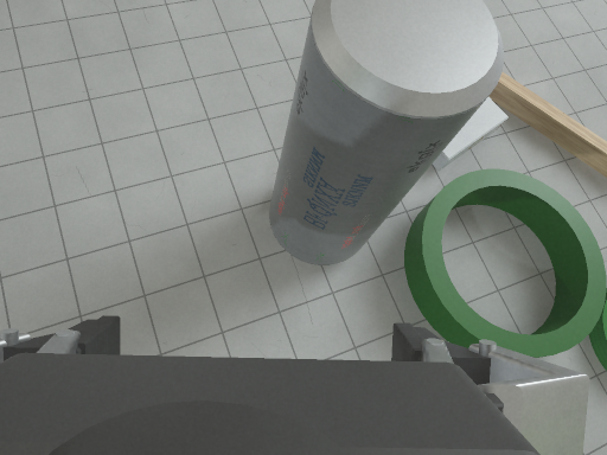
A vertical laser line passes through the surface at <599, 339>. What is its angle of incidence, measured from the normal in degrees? 89
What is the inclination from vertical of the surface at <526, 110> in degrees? 0
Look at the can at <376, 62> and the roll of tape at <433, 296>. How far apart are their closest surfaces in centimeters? 2.1
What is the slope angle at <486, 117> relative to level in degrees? 0
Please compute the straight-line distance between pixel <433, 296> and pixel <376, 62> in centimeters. 13.3
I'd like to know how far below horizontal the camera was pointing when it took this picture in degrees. 67
